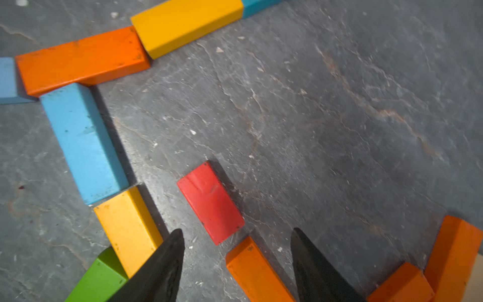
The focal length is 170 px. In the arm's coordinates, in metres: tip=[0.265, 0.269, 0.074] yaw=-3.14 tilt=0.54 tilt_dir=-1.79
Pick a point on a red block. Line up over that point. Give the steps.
Red block: at (210, 202)
Spot straight below the gripper: (230, 213)
Offset right in the picture ≈ -0.017 m
Offset up in the picture ≈ 0.009 m
Picture right, in the arm's axes = (cos(yaw), sin(yaw)) = (cos(-3.14), sin(-3.14)) = (-1.000, -0.002)
Picture up, in the arm's axes = (-sin(yaw), cos(yaw)) = (0.002, -1.000)
Move = offset right * picture right + offset up * picture up = -0.017 * (-1.000, -0.002) + 0.009 * (0.002, -1.000) = (0.017, -0.009) m
New position = tip + move = (0.265, 0.269) + (0.017, -0.009) = (0.282, 0.260) m
Distance to move = sqrt(0.017^2 + (-0.009)^2) = 0.019 m
Lined up before moving (within 0.02 m)? 0.019 < 0.02, so yes
